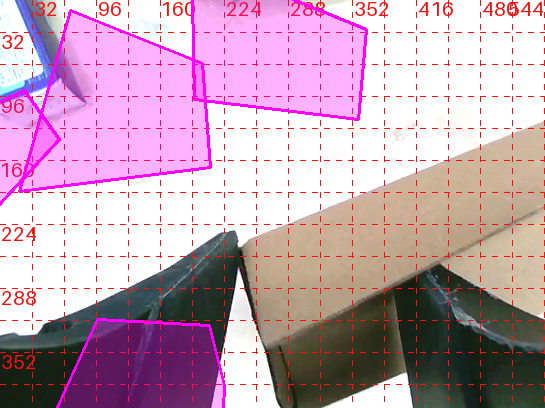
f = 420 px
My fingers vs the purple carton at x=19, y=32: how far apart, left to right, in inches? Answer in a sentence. Relative to the jaws, the side-to-side position of the purple carton at x=19, y=32 is 8.8 inches left.
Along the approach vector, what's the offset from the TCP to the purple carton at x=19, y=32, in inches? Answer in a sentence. The remaining forward travel before the fingers are even with the purple carton at x=19, y=32 is 7.9 inches.
